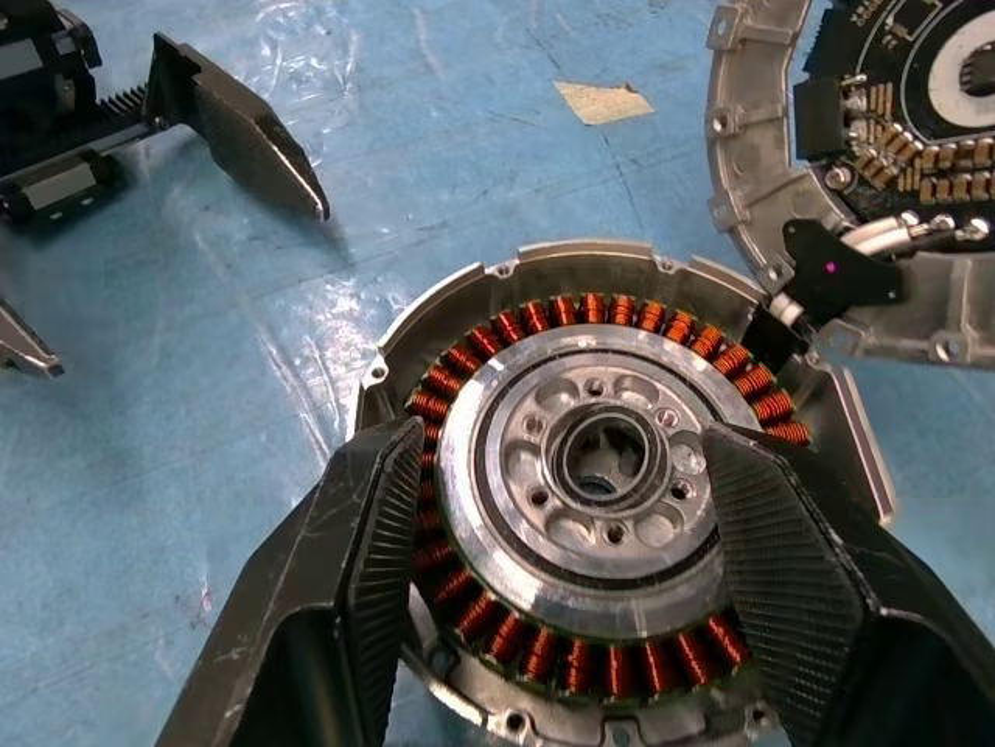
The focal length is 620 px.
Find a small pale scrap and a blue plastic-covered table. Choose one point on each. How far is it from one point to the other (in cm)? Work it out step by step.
Small pale scrap: at (605, 105), depth ~ 20.7 cm
Blue plastic-covered table: at (188, 391), depth ~ 16.3 cm
Gap in the image plane ~ 15.3 cm
Depth gap = 20.7 - 16.3 = 4.4 cm
Straight-line distance = sqrt(gap in the image plane**2 + depth gap**2) = sqrt(15.3**2 + 4.4**2) = 15.9 cm
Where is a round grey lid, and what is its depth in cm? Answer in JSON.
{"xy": [871, 187], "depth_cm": 10.5}
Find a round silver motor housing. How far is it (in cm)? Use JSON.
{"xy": [468, 312], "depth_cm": 12.7}
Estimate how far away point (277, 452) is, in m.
0.151
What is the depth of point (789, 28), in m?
0.106
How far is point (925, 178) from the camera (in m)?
0.098
